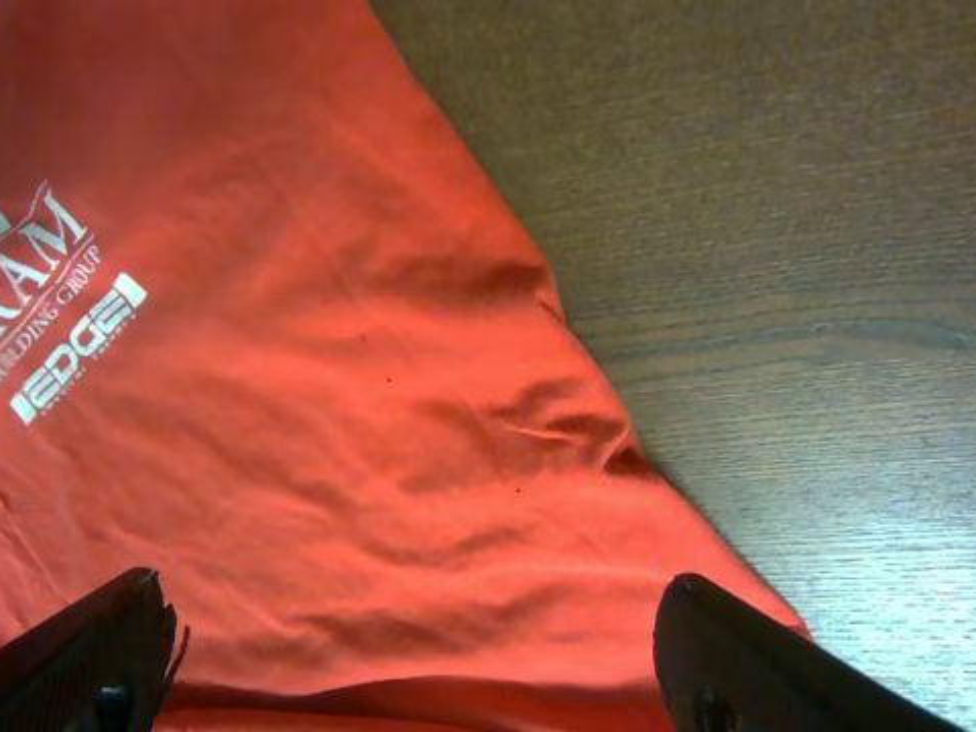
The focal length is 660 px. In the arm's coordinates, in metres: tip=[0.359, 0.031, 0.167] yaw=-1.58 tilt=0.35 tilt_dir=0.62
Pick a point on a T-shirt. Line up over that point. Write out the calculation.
T-shirt: at (228, 375)
Spot straight below the gripper: (504, 387)
Offset right in the picture ≈ -0.120 m
Offset up in the picture ≈ 0.001 m
Picture right, in the arm's axes = (cos(yaw), sin(yaw)) = (cos(-1.58), sin(-1.58)) = (-0.009, -1.000)
Picture up, in the arm's axes = (-sin(yaw), cos(yaw)) = (1.000, -0.009)
Move = offset right × picture right + offset up × picture up = -0.120 × (-0.009, -1.000) + 0.001 × (1.000, -0.009) = (0.002, 0.120) m
Goal = tip + move = (0.359, 0.031) + (0.002, 0.120) = (0.361, 0.151) m
Length of the move = √(0.002² + 0.120²) = 0.120 m
Already lined up (within 0.02 m)? 0.120 ≥ 0.02, so no
